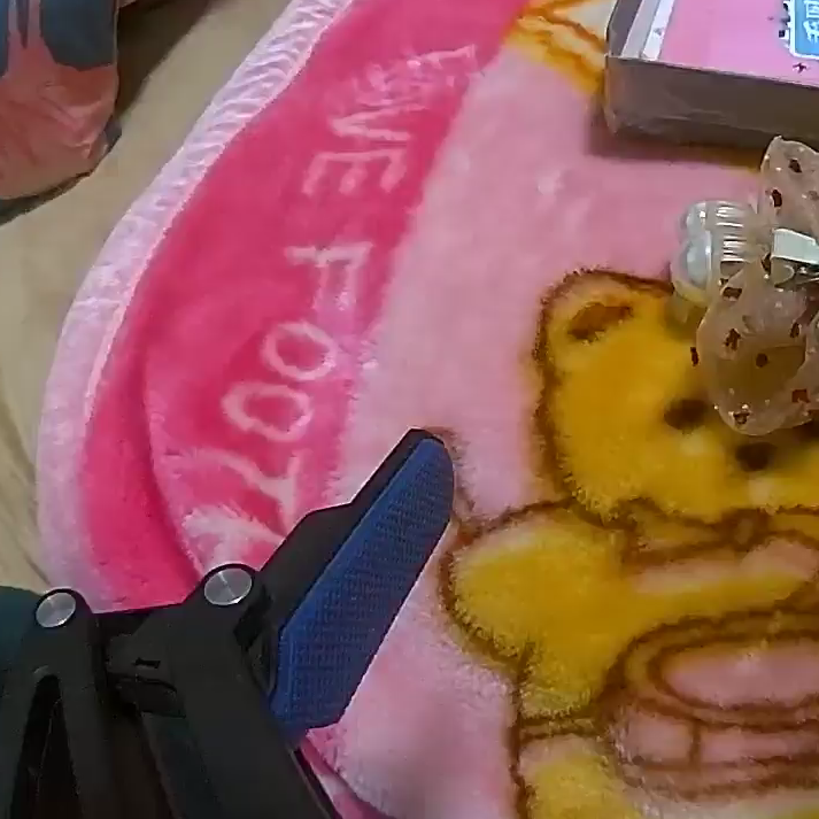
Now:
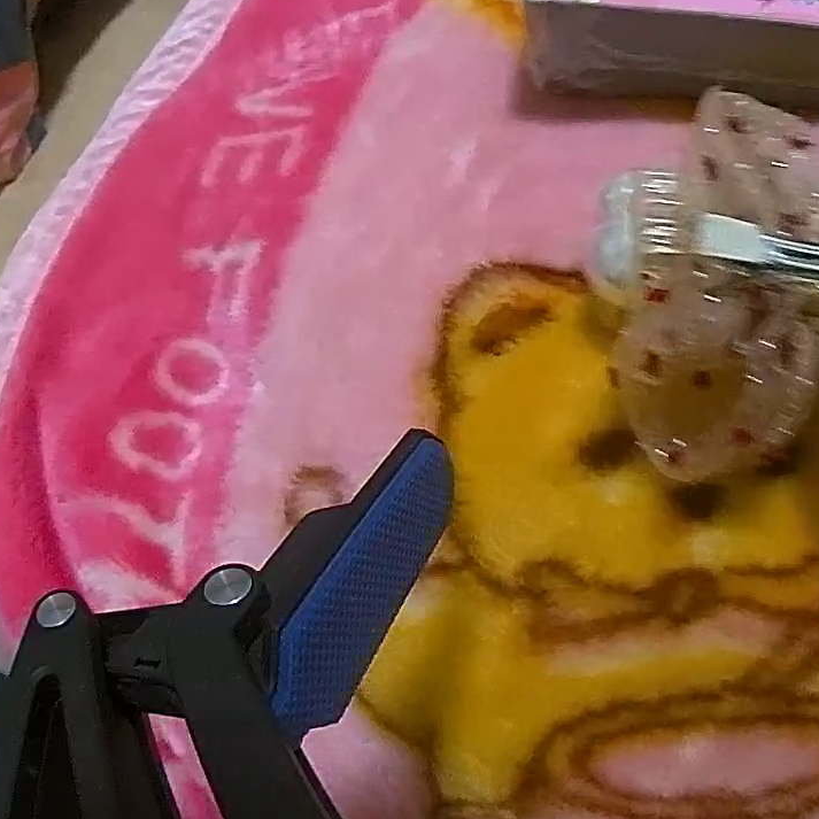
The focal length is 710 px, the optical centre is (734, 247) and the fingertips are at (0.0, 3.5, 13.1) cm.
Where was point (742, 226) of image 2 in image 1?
[804, 238]
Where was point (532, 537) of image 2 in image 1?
[625, 480]
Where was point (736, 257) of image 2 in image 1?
[800, 259]
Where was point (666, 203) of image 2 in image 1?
[733, 226]
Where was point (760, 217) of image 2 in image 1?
[816, 234]
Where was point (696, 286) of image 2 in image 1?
[766, 283]
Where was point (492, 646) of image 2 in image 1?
[589, 569]
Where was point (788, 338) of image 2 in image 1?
out of view
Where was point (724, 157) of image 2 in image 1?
[787, 189]
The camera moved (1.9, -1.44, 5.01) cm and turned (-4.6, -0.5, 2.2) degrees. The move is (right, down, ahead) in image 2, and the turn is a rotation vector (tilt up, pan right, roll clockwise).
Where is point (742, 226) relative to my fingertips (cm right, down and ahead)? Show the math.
In image 1: (804, 238)
Lens distortion: small
Without the rotation = (804, 238) rotated by (4.6, 0.5, -2.2) degrees = (809, 178)
Shift in x = 809 - 742 = 67 px
Pixels from centre = 809 - 734 = 75 px
Depth = (focal length * move right - pixels from centre * move ahead) / shift = (710 * 1.9 - 75 * 5.01) / 67 = (1349 - 375.75) / 67 = 973.25 / 67 = 14.5 cm
Right of the camera = (x - centre x) * depth / focal length = (742 - 734) * 14.5 / 710 = 0.2 cm
Down from the camera = (y - centre y) * depth / focal length = (226 - 247) * 14.5 / 710 = -0.4 cm
From the fingertips = (right, down, depth) - fingertips = (0.2, -0.4, 14.5) - (0.0, 3.5, 13.1) = (0.2, -3.9, 1.4) cm
Between the fingers? no
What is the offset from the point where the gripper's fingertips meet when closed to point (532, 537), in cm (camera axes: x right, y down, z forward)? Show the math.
In image 1: (625, 480)
Lens distortion: too large to triangulate
Depth by eye: about 15.0 cm
Right of the camera: about -4.7 cm
Down from the camera: about 6.7 cm
From the fingertips = (right, down, depth) - fingertips = (-4.7, 6.7, 15.0) - (0.0, 3.5, 13.1) = (-4.7, 3.2, 1.9) cm
Between the fingers? no
